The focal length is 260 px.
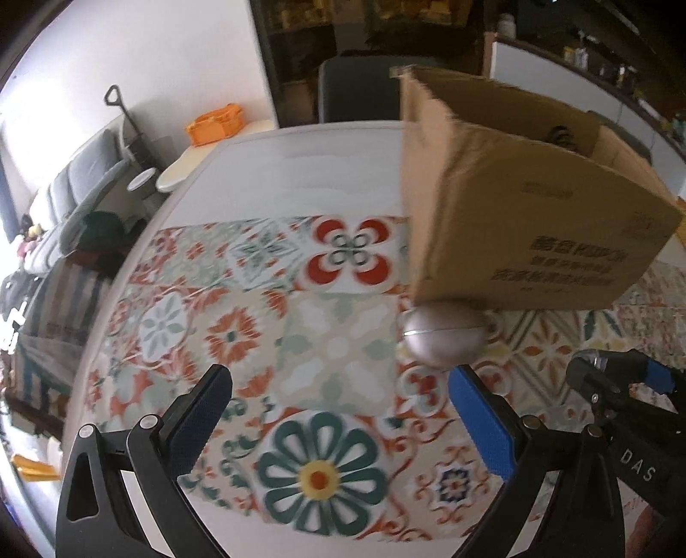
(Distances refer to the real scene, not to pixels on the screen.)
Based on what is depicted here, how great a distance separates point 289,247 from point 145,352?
0.188 metres

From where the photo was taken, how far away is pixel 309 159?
364 mm

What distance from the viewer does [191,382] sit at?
0.190 m

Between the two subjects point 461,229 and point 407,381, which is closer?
point 461,229

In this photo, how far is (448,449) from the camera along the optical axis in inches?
5.69

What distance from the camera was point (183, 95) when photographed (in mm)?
1039

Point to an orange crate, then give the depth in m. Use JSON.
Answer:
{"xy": [215, 125], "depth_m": 1.039}

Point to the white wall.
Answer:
(150, 56)

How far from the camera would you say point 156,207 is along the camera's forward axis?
1.130 metres

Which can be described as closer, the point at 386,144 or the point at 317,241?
the point at 317,241

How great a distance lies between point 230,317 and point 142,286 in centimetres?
15.2

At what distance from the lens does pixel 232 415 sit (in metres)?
0.173

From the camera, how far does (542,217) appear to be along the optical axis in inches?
4.16

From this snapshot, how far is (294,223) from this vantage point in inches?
11.11

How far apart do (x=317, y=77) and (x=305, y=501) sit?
120.8 cm

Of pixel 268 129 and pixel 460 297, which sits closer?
pixel 460 297

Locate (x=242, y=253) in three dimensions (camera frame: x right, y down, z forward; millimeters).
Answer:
(-105, -41, 266)

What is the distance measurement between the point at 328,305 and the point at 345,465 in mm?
126

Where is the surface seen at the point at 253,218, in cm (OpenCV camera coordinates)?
(-10.5, -8.9, 29.8)
